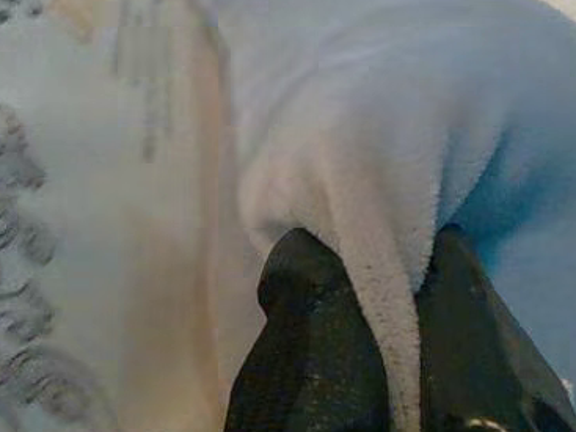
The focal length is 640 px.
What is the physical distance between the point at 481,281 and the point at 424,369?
0.55 inches

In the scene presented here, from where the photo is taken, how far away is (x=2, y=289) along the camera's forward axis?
205 mm

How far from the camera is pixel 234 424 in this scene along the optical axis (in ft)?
0.210

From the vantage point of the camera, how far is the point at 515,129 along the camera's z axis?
11.3 cm

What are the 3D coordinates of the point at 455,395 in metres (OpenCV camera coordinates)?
(0.016, 0.017, 0.062)

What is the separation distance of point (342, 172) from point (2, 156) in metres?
0.189

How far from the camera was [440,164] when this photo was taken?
90 millimetres

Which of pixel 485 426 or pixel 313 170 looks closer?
pixel 485 426

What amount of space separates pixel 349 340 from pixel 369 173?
0.080 ft

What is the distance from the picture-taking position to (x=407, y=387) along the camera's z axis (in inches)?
2.59

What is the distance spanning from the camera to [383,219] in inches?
3.03

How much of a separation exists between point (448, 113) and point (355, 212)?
0.102ft

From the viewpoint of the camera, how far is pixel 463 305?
7.0 centimetres

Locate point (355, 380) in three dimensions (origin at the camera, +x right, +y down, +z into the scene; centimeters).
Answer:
(0.7, 1.6, 6.3)

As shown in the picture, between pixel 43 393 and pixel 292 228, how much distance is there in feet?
0.466

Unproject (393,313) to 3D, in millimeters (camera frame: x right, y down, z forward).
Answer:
(11, 11, 69)

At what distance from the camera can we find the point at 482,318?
0.068 metres

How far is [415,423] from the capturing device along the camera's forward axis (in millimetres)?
65
